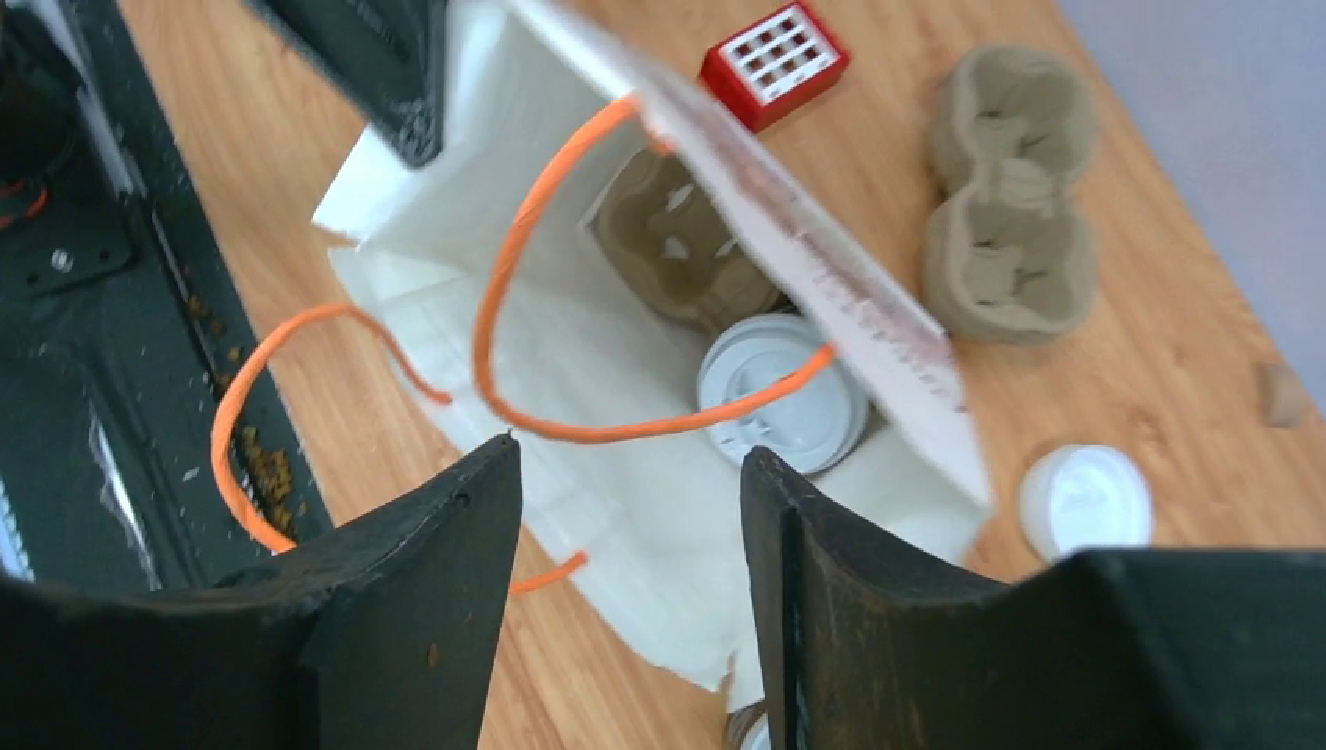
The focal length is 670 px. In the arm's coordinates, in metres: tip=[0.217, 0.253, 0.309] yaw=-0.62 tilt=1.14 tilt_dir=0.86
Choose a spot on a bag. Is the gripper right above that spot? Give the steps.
Bag: pixel (655, 522)
Going straight down, the gripper lands at: (589, 493)
Error right in the picture ≈ 0.030 m
Error up in the picture ≈ -0.012 m
Picture right, in the arm's axes = (cos(yaw), sin(yaw)) = (cos(-0.62), sin(-0.62)) = (0.814, -0.581)
Picture up, in the arm's axes = (-sin(yaw), cos(yaw)) = (0.581, 0.814)
Move = error right × picture right + error up × picture up = 0.030 × (0.814, -0.581) + (-0.012) × (0.581, 0.814) = (0.017, -0.027) m
New position = tip + move = (0.217, 0.253) + (0.017, -0.027) = (0.234, 0.226) m
Length of the move = √(0.017² + (-0.027)²) = 0.032 m
Lined up (within 0.02 m)? 0.032 ≥ 0.02, so no
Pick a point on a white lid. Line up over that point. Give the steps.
White lid: pixel (1084, 485)
Going straight down, the gripper lands at: (589, 493)
Error right in the picture ≈ 0.354 m
Error up in the picture ≈ 0.018 m
Picture right, in the arm's axes = (cos(yaw), sin(yaw)) = (cos(-0.62), sin(-0.62)) = (0.814, -0.581)
Picture up, in the arm's axes = (-sin(yaw), cos(yaw)) = (0.581, 0.814)
Move = error right × picture right + error up × picture up = 0.354 × (0.814, -0.581) + 0.018 × (0.581, 0.814) = (0.299, -0.191) m
New position = tip + move = (0.217, 0.253) + (0.299, -0.191) = (0.516, 0.062) m
Length of the move = √(0.299² + (-0.191)²) = 0.355 m
Lined up already (within 0.02 m)? 0.355 ≥ 0.02, so no
